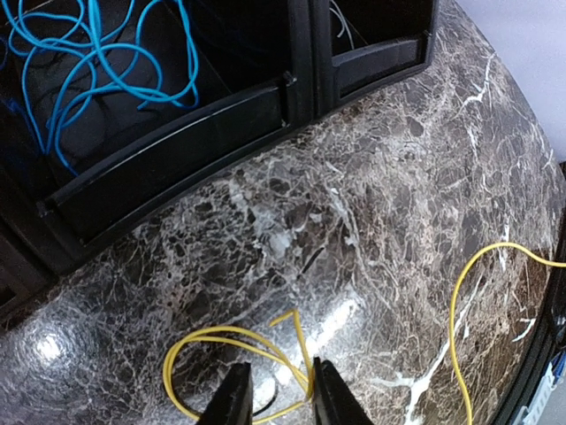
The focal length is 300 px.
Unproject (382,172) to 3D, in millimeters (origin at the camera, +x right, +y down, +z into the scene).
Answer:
(65, -25, 176)

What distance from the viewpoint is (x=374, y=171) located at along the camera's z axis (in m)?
0.174

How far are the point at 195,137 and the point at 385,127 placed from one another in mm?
135

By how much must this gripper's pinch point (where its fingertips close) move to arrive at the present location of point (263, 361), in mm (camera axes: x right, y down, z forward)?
(-8, 15, 39)

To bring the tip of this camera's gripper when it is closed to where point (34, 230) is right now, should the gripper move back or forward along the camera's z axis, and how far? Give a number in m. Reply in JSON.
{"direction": "back", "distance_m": 0.023}

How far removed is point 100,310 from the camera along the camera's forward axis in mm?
112

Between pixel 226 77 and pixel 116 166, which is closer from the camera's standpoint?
pixel 116 166

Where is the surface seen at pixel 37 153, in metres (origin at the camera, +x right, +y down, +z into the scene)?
(-0.108, -0.027, 0.107)

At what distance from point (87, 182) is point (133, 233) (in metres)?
0.047

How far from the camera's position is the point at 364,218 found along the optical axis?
16.5 cm

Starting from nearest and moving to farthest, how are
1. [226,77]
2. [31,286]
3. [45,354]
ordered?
[31,286], [45,354], [226,77]

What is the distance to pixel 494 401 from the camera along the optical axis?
0.181 meters

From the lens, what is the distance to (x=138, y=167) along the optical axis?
3.55 inches

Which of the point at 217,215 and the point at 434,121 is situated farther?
the point at 434,121

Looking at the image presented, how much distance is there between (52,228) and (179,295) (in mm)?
65

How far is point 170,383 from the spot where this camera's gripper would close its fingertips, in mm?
58

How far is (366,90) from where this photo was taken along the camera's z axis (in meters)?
0.142

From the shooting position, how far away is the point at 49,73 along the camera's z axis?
0.119m

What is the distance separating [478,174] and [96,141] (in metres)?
0.272

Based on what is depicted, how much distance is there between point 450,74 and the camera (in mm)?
234

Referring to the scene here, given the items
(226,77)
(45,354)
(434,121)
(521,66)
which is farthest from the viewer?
(521,66)

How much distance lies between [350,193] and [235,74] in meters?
0.088

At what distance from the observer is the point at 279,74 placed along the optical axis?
11.2 cm

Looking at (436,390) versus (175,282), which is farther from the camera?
(436,390)

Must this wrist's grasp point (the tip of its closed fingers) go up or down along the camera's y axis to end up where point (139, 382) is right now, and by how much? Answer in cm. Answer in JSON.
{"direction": "down", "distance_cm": 2.0}

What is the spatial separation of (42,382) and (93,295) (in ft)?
0.170

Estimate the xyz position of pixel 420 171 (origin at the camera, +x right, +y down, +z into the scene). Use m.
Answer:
(0.098, -0.029, 0.189)
